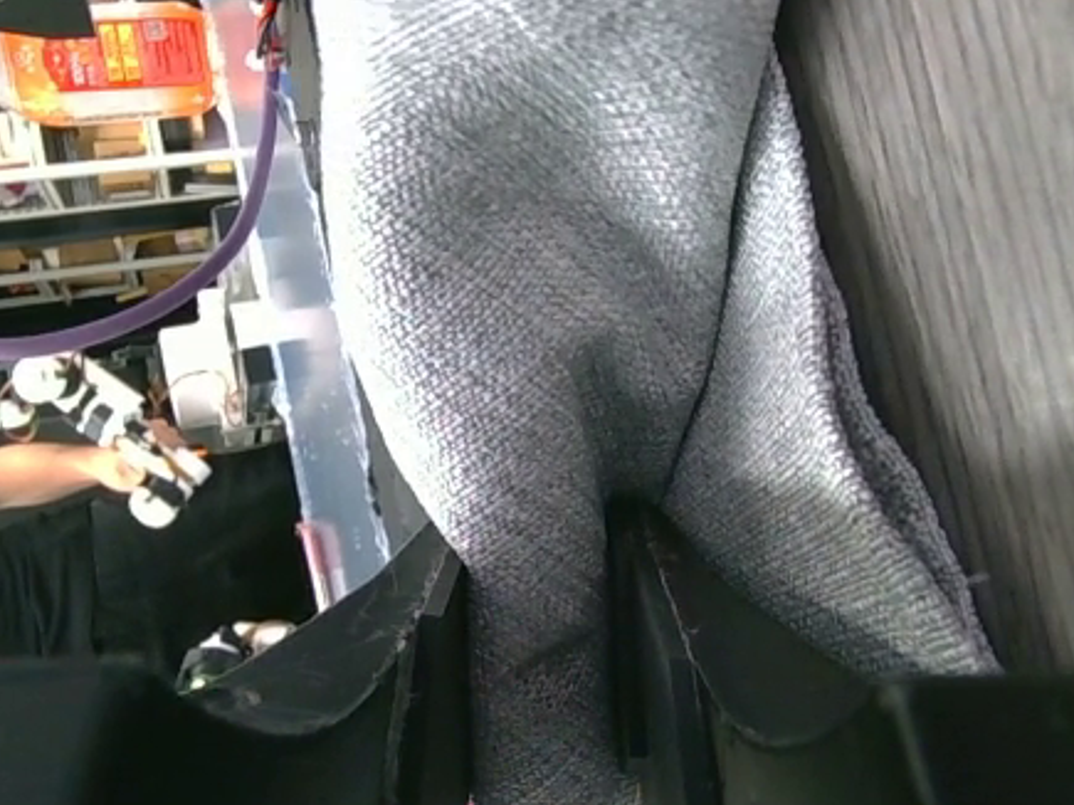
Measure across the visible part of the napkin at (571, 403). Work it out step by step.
Actual span ≈ 5.0 cm
Edges: (387, 435), (854, 354)
Span in the image = √((854 - 387)² + (435 - 354)²) = 474 px
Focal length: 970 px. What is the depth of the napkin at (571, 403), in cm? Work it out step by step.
Distance = focal length · actual span / span in the image = 970 · 5.0 / 474 = 10.2 cm
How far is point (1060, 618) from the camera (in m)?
0.08
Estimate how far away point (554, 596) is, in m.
0.11
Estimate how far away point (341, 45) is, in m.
0.09
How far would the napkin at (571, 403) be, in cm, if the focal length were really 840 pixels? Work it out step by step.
Distance = focal length · actual span / span in the image = 840 · 5.0 / 474 = 8.9 cm
